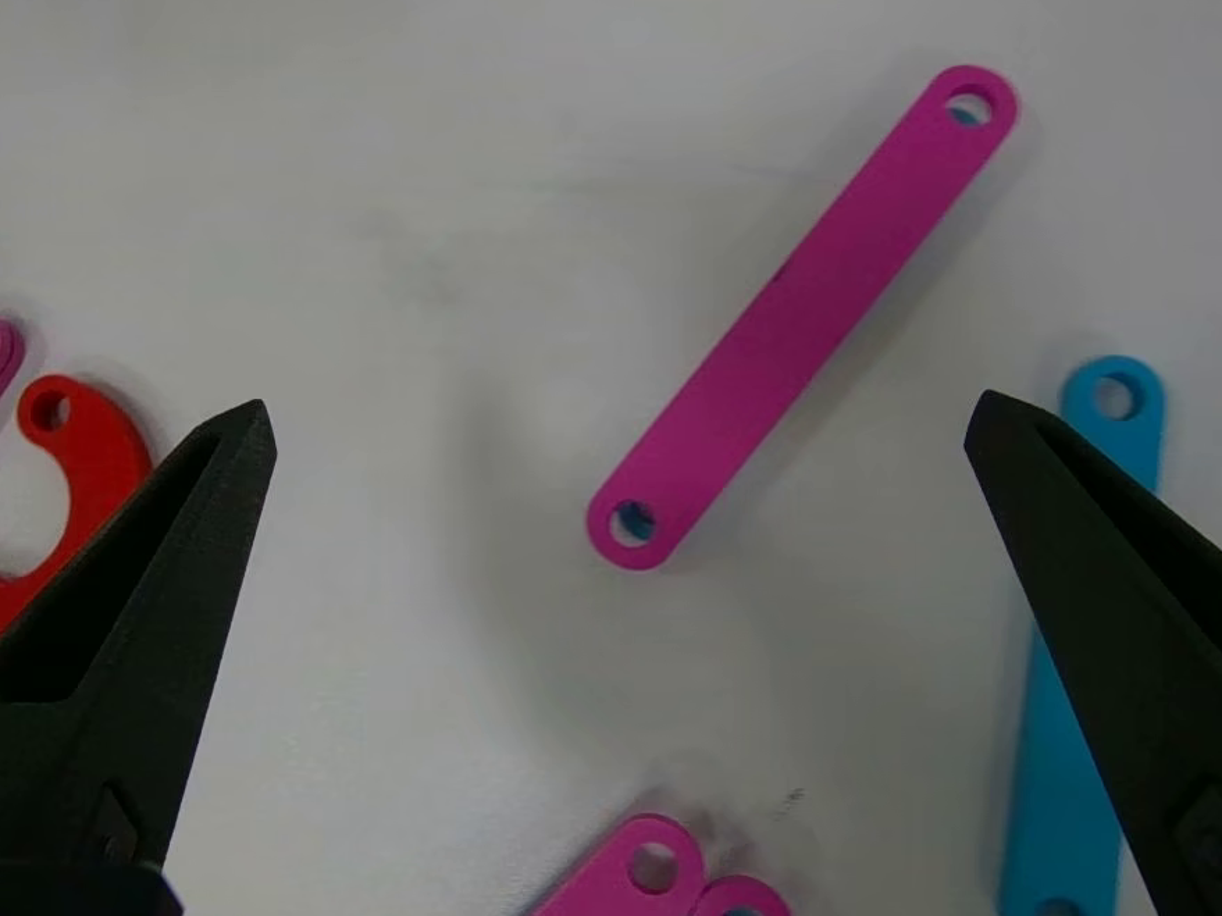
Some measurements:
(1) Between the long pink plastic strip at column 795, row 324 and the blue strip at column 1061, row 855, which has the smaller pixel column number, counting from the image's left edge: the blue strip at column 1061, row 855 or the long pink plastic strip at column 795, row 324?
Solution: the long pink plastic strip
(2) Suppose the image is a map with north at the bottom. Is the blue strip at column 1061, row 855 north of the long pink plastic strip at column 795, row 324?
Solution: yes
